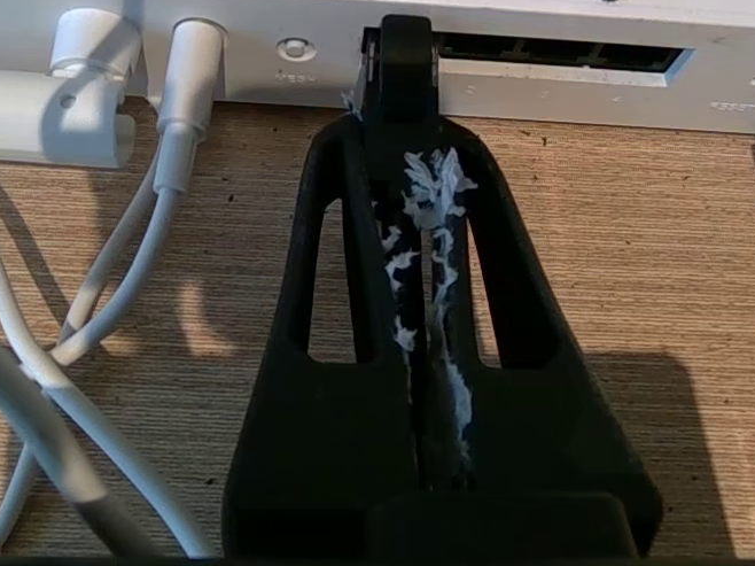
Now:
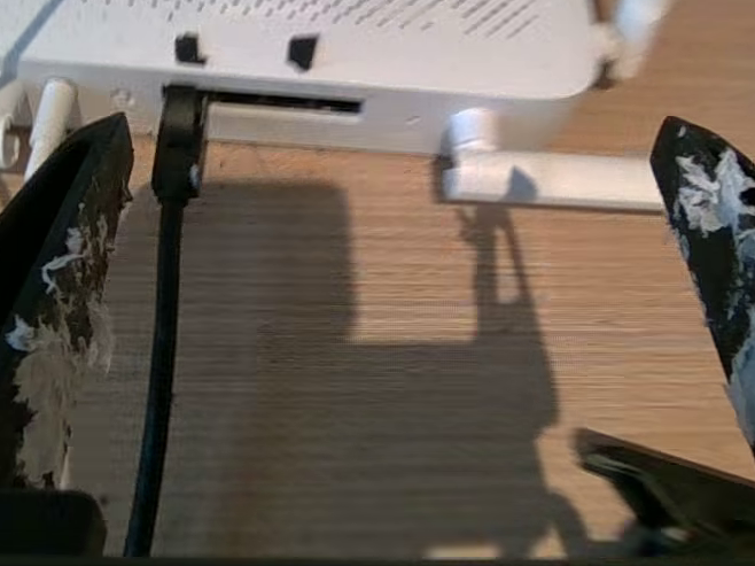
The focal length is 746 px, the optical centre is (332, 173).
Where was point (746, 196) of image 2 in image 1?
on the gripper
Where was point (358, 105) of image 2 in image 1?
[671, 56]
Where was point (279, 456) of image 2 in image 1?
out of view
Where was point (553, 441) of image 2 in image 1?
out of view
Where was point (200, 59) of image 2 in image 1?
out of view
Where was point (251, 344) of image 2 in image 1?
hidden
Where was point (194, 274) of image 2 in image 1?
hidden
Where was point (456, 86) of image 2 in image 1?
out of view
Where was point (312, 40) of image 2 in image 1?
out of view
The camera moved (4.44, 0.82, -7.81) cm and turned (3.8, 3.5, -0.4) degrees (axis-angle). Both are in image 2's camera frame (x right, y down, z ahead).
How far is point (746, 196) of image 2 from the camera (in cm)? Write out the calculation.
Same point in image 1: it moves with the camera, so can't triangulate
Depth: about 9.1 cm
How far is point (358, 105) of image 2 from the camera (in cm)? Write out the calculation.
Same point in image 1: (671, 56)
Lens distortion: small
Without the rotation = (671, 56) rotated by (-3.8, -3.5, 0.4) degrees = (616, 111)
Shift in x = 616 - 358 = 258 px
Pixels from centre = 616 - 332 = 284 px
Depth = (focal length * move right - pixels from centre * move ahead) / shift = (746 * 4.44 - 284 * (-7.81)) / 258 = (3312.24 - (-2218.04)) / 258 = 5530.28 / 258 = 21.4 cm
